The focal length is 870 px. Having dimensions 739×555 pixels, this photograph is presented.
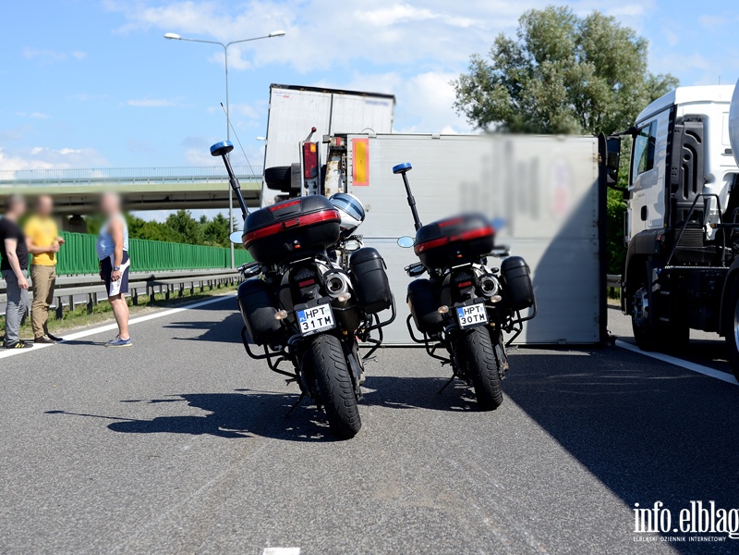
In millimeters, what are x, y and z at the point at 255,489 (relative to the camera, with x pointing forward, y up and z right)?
(4313, -1046, -563)

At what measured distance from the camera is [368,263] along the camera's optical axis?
226 inches

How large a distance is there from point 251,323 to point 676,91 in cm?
719

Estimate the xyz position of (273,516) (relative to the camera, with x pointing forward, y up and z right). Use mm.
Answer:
(3868, -1057, -423)

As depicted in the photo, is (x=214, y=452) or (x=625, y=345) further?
(x=625, y=345)

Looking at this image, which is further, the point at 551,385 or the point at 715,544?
the point at 551,385

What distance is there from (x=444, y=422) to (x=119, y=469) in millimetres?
2299

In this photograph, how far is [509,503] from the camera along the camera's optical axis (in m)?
4.05

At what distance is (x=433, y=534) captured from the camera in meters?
3.61

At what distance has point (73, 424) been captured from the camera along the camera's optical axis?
598 cm

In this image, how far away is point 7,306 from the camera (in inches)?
409

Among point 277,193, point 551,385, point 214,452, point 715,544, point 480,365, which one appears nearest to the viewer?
point 715,544

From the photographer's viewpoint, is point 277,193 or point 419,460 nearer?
point 419,460

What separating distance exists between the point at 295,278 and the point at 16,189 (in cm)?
216

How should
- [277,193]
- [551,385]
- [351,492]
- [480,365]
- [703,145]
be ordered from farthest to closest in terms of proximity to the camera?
[277,193]
[703,145]
[551,385]
[480,365]
[351,492]

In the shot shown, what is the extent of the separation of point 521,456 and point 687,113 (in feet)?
22.7

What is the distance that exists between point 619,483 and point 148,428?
10.2 feet

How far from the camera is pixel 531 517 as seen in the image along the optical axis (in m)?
3.83

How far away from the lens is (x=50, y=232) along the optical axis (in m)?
7.01

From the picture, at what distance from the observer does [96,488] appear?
4.34 metres

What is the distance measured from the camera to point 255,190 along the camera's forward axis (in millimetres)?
22170

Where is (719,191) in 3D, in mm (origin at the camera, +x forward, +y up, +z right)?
(10206, 994, 4069)

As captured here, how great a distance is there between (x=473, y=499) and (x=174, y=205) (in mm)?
4711
